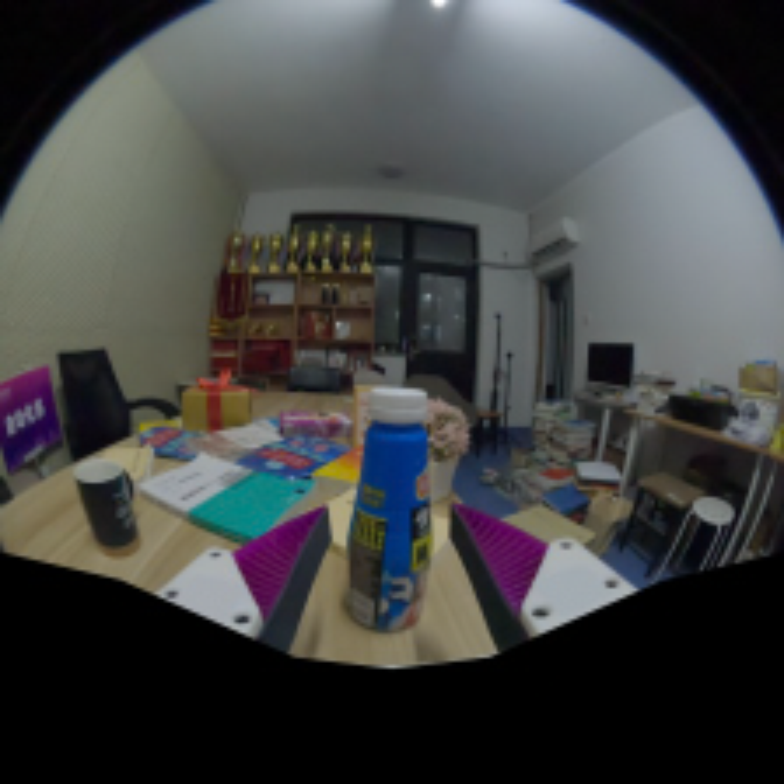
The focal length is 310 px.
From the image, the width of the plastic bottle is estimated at five centimetres.
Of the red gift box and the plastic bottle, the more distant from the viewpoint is the red gift box.
